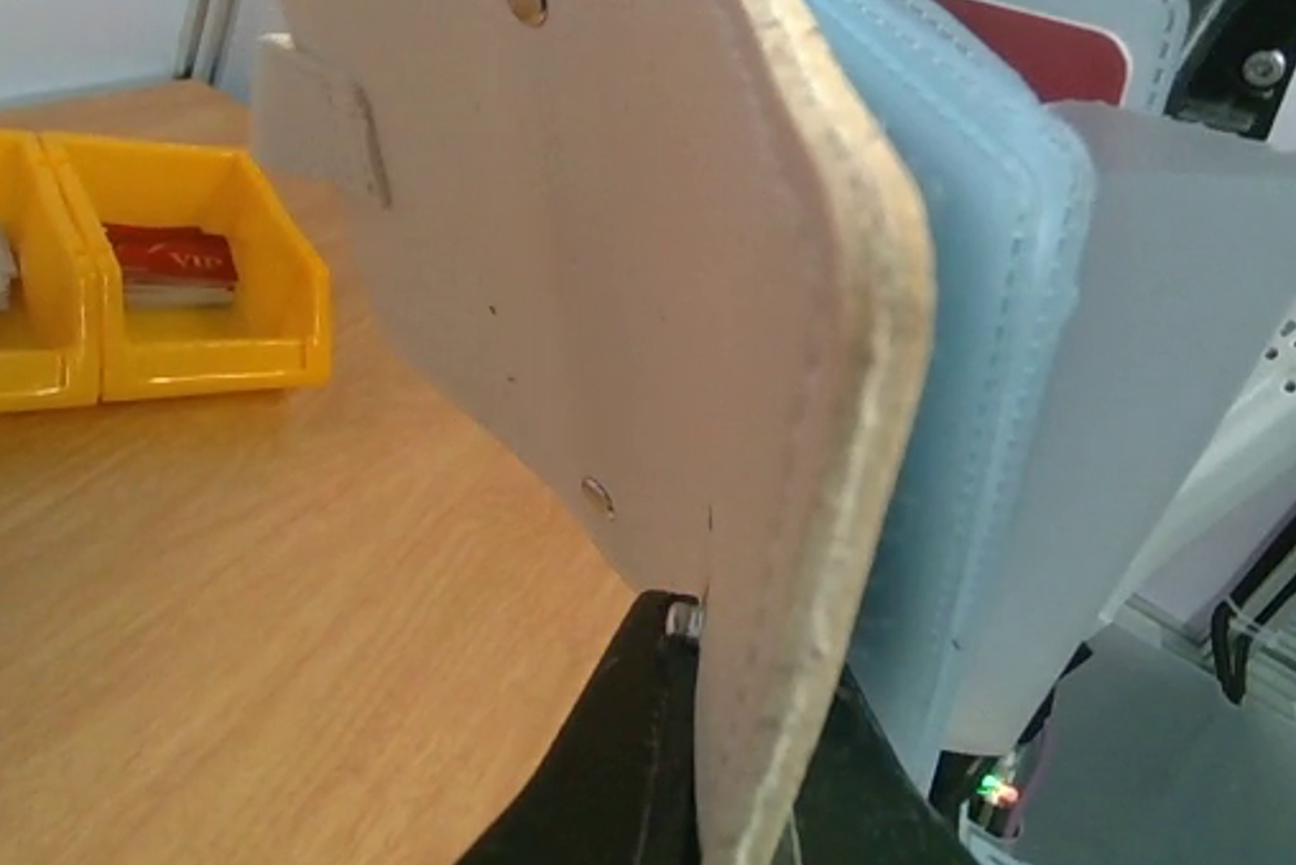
estimated width of the yellow bin at (266, 340):
12.1 cm
viewer distance to the yellow bin at (266, 340):
56.3 cm
